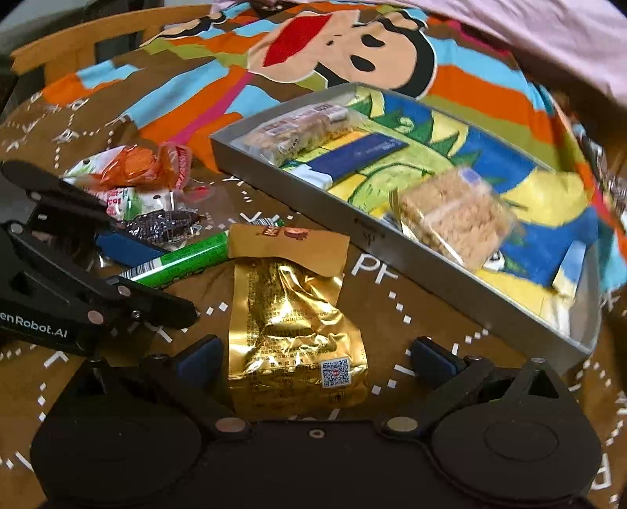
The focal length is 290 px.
### How far is the spot at pixel (350, 337) from where the picture was taken?
1. 9 cm
2. 13 cm
3. 31 cm
4. 21 cm
2.

### how far between the spot at pixel (358, 315) and the spot at pixel (443, 154)
1. 11 cm
2. 25 cm
2.

### Along the viewing direction, how far away is the spot at pixel (347, 239)?
1. 25 cm
2. 15 cm
2.

### how far is the spot at pixel (230, 297) from the spot at pixel (101, 230) in real life
1. 20 cm
2. 10 cm
3. 2 cm
4. 5 cm
2.

### What's the camera's distance to the spot at pixel (230, 297)?
1. 76 cm
2. 35 cm
3. 164 cm
4. 16 cm
4.

### How far from the camera would you say the spot at pixel (101, 230) is?
1. 4 cm
2. 15 cm
3. 7 cm
4. 2 cm
2.

